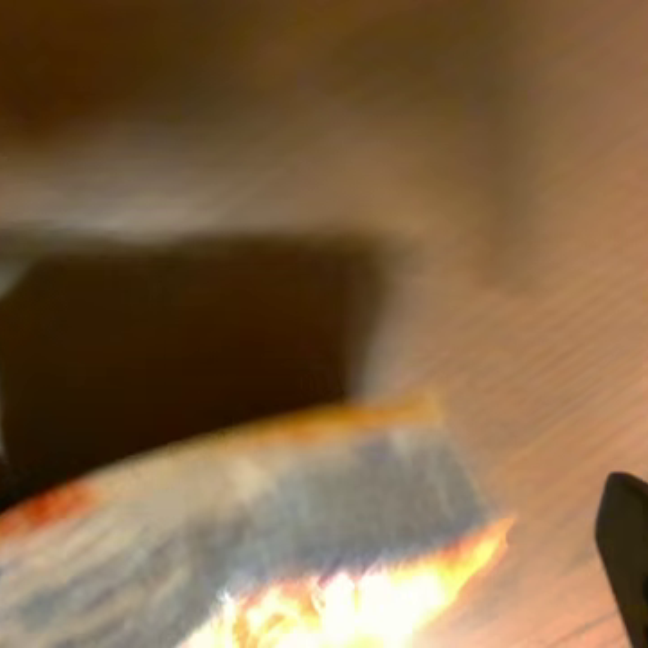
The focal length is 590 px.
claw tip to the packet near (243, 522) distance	8 mm
